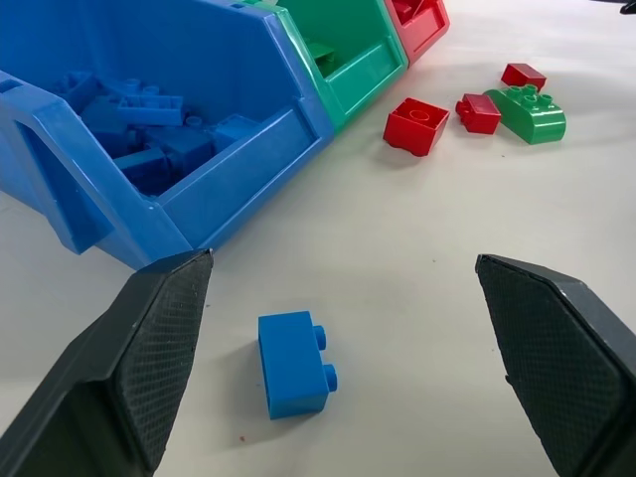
**Question:** From the camera's view, is it untrue that the green block @ column 531, row 114 is not to the left of the red block @ column 415, row 124?
(A) no
(B) yes
**Answer:** (A) no

**Question:** To retreat from the green block @ column 531, row 114, should a gripper at the image's centre head left or right in the picture?
(A) right
(B) left
**Answer:** (B) left

**Question:** An arrow drawn on the photo from the blue block @ column 299, row 383 to the red block @ column 415, row 124 points which way horizontally, right or left?
(A) left
(B) right
**Answer:** (B) right

**Question:** Considering only the green block @ column 531, row 114 and the blue block @ column 299, row 383, is the blue block @ column 299, row 383 in the foreground or the background?
(A) the background
(B) the foreground
**Answer:** (B) the foreground

**Question:** When handing tools across in bottom-to-top image order, which of the blue block @ column 299, row 383 or the green block @ column 531, row 114 passes over first?
(A) the blue block
(B) the green block
**Answer:** (A) the blue block

